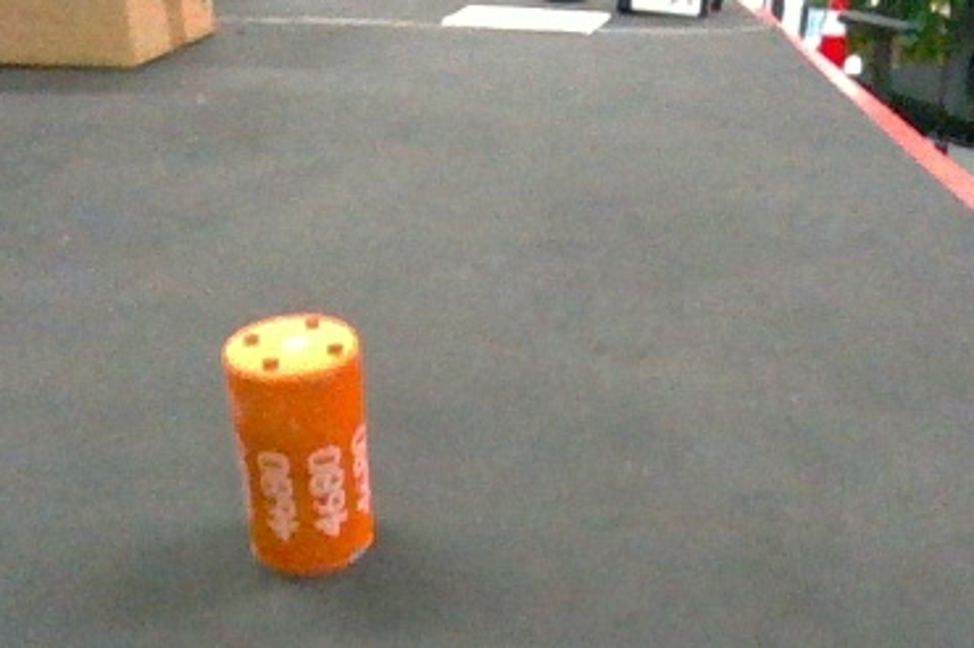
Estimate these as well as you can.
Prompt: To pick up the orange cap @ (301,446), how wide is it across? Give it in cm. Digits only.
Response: 4.2

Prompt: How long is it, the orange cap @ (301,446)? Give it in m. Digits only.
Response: 0.092

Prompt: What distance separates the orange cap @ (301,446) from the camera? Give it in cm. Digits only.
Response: 34.7

